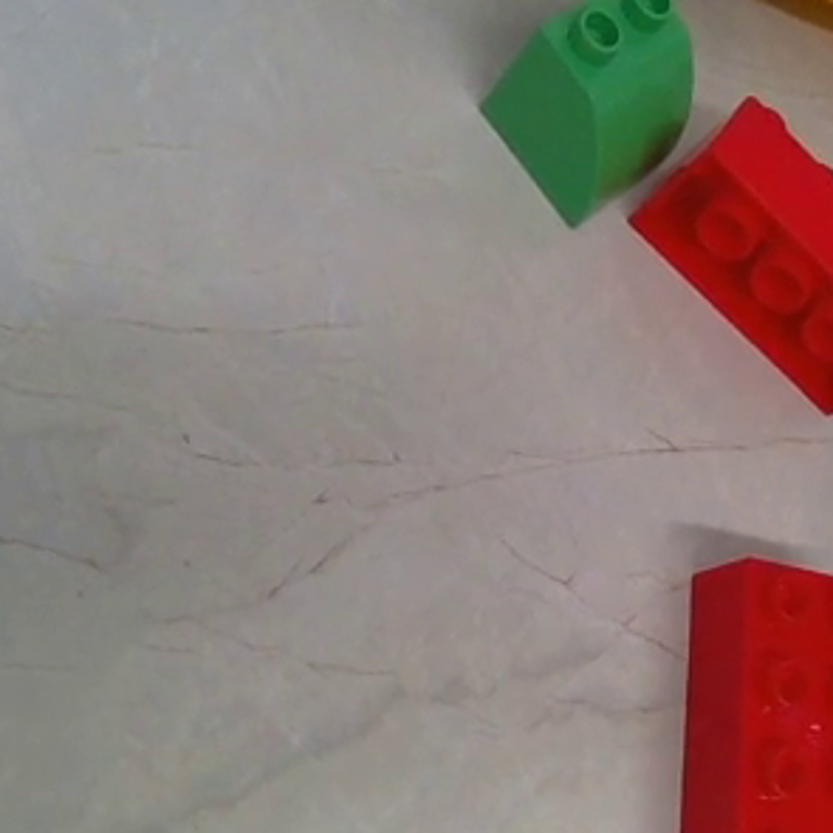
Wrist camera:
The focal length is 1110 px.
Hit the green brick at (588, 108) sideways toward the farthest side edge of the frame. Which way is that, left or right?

Left.

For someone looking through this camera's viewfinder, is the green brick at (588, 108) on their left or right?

Right.

